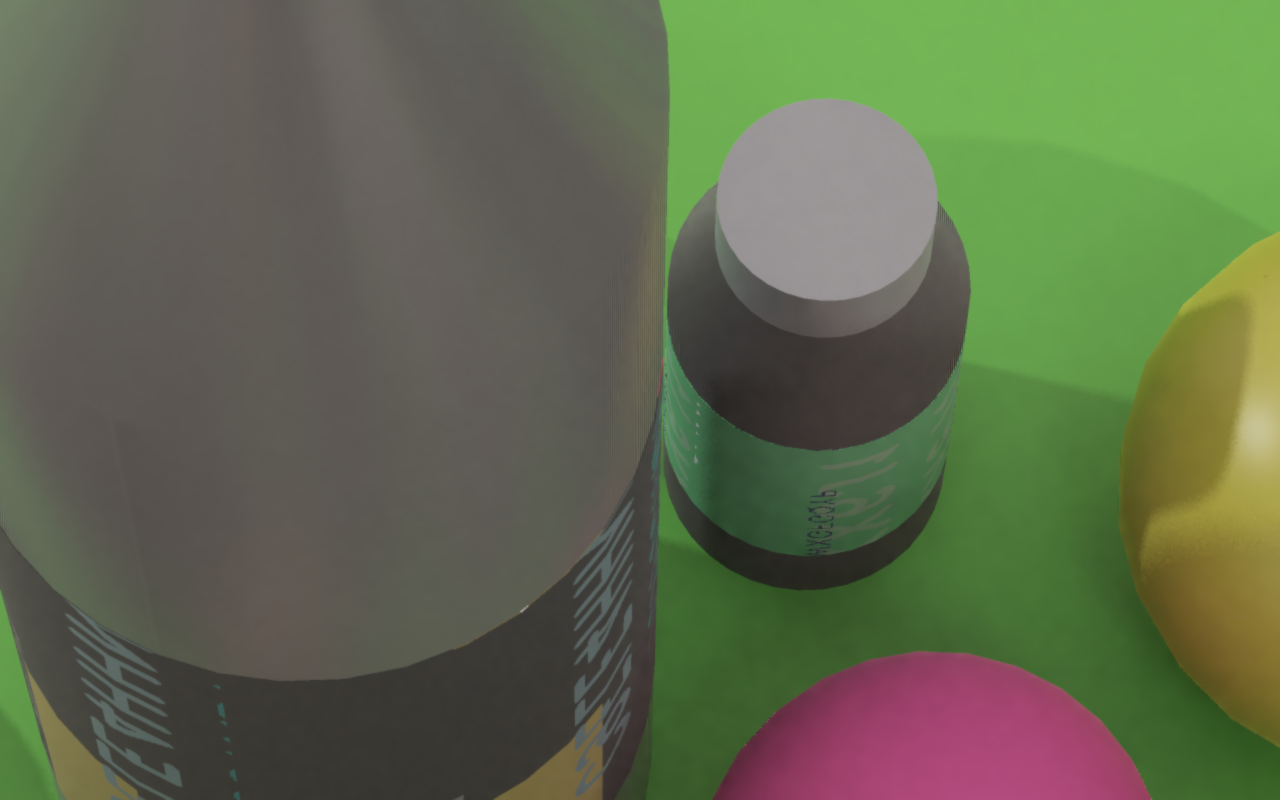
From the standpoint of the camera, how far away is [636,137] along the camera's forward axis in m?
0.644

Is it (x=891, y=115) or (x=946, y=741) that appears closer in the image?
(x=946, y=741)

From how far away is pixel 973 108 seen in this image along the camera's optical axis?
907 millimetres

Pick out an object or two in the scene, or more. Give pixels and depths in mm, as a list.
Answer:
- bottle (813,349): 805 mm

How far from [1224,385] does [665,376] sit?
0.278 feet

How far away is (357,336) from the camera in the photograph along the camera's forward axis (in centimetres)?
62.7

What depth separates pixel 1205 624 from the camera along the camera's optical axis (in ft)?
2.701

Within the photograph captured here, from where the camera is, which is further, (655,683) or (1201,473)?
(655,683)

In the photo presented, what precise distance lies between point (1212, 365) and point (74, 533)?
7.99 inches

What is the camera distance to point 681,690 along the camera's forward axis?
871 mm

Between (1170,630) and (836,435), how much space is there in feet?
0.188

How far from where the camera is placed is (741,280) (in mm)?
797

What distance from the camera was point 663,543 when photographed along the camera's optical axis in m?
0.880

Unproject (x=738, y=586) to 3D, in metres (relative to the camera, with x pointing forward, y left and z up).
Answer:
(0.877, -0.015, -0.028)

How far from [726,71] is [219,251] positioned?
298mm

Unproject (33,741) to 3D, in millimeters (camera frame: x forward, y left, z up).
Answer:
(867, 90, -50)

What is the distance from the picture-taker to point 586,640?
744mm

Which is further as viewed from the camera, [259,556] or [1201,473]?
[1201,473]
